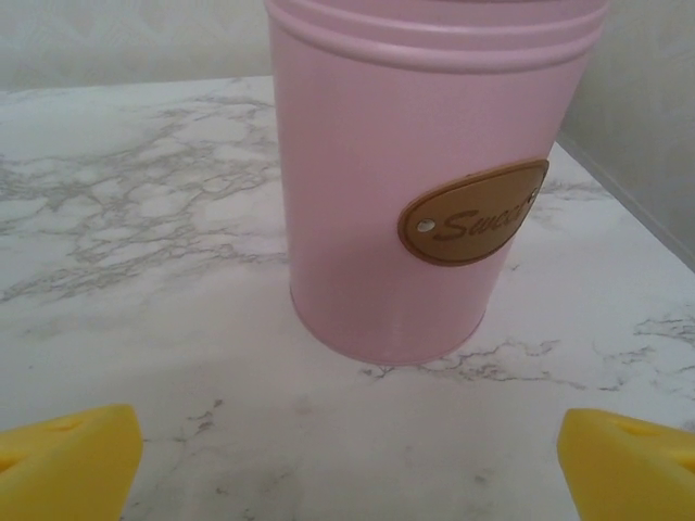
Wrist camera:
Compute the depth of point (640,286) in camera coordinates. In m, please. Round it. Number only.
0.24

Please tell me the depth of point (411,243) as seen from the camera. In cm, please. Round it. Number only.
14

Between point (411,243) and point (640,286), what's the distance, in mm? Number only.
172

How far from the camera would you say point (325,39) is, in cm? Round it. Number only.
11

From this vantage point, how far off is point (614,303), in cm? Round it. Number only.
23

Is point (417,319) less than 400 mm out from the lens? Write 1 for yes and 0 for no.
1

